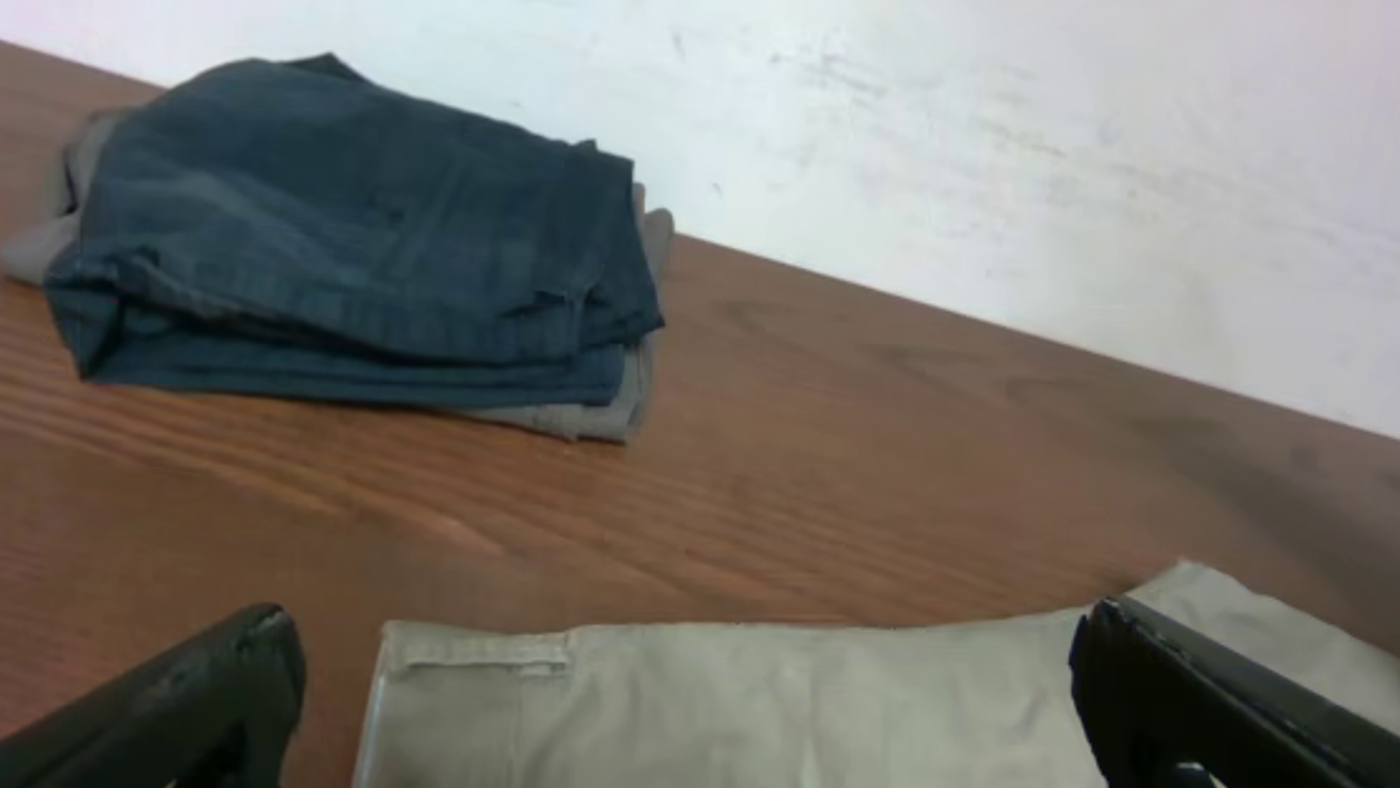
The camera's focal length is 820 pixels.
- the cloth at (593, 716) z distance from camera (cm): 26.7
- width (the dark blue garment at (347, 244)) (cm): 25.5
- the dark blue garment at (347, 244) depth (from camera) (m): 0.382
